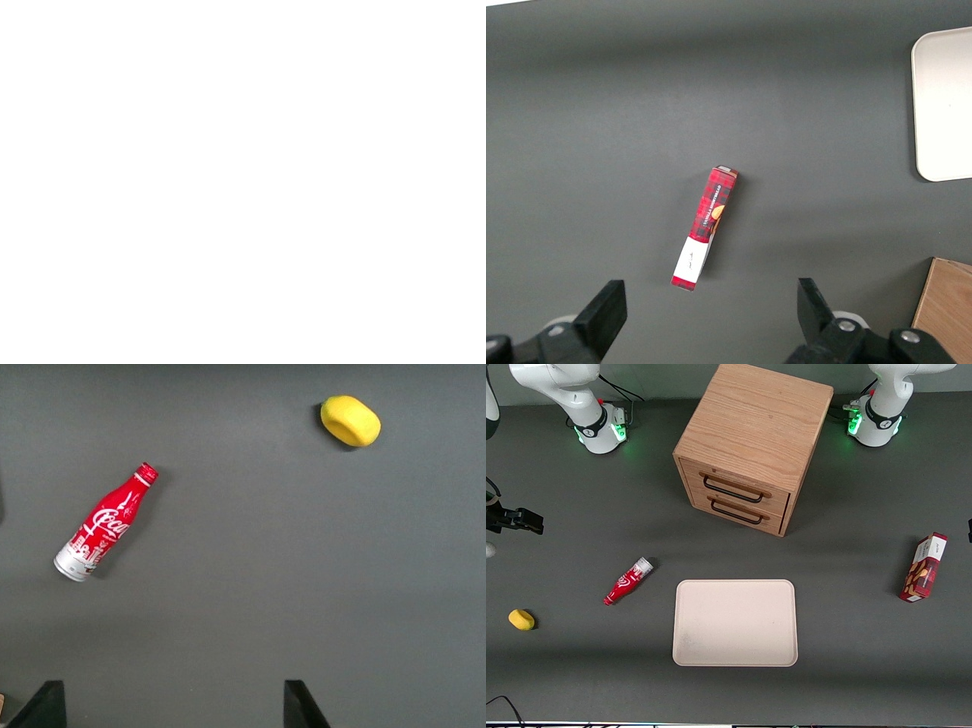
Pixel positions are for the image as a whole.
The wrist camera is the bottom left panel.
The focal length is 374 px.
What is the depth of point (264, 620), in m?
0.585
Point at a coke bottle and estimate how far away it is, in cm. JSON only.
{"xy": [104, 522], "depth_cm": 48.9}
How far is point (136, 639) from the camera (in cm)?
58.3
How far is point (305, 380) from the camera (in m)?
0.510
